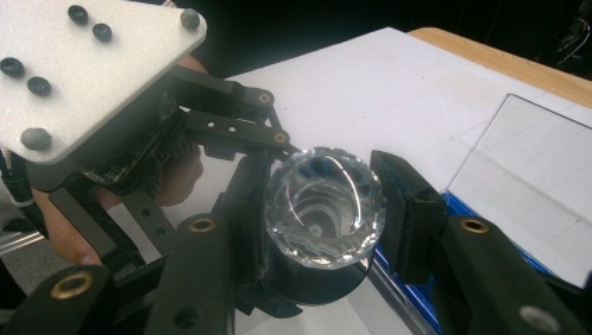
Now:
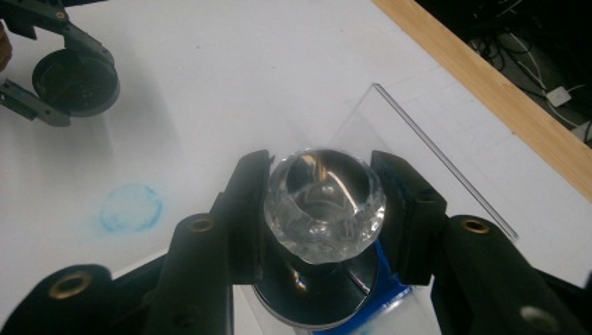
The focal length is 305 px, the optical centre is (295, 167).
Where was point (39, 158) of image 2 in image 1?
hidden
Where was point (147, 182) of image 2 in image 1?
hidden
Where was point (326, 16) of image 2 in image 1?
[402, 68]
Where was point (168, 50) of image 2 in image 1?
hidden
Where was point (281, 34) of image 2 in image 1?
[362, 88]
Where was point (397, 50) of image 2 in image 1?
[489, 86]
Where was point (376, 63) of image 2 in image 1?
[470, 100]
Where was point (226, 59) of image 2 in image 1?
[315, 115]
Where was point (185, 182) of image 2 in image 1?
hidden
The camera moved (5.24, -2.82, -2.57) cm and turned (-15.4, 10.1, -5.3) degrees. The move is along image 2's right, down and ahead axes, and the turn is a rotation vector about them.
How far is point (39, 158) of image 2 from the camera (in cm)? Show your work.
Same point in image 1: hidden, so can't triangulate
Estimated depth ≈ 26.8 cm
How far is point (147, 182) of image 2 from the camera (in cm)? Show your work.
Same point in image 1: hidden, so can't triangulate
Estimated depth ≈ 26.6 cm
